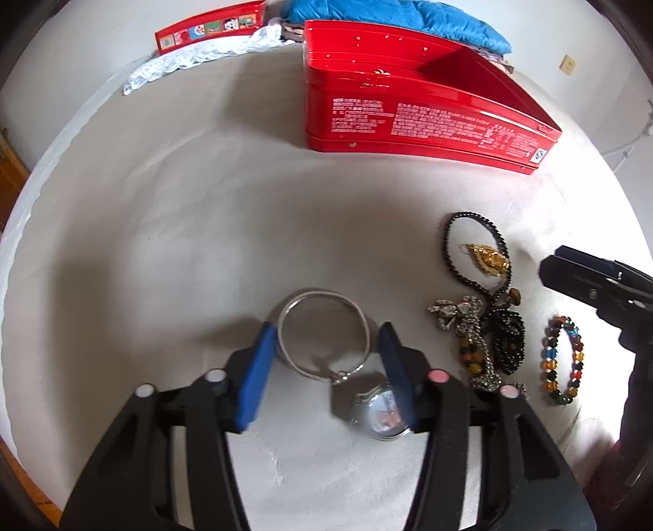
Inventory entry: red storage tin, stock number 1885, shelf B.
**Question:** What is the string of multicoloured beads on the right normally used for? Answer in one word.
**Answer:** Adornment

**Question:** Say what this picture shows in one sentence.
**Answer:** A gripper with two black jaws and blue pads reaches over a pale covered table holding jewellery and an open red box.

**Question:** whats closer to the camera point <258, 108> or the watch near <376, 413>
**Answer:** The watch near <376, 413>.

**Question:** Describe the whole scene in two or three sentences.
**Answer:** A round table with a pale cover holds a silver ring-shaped bangle, a small round watch-like item, a dark beaded necklace and a multicoloured beaded bracelet. An open red container with white printing sits towards the back, with something shiny and blue behind it and another red package to its left. Black gripper jaws with blue pads come in from the bottom of the view.

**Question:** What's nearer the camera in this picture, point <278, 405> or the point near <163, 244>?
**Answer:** Point <278, 405>.

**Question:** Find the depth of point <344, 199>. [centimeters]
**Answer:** 15.6 cm.

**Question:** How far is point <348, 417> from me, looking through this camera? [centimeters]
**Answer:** 10.6 cm.

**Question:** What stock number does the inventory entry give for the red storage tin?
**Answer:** Stock number 1885

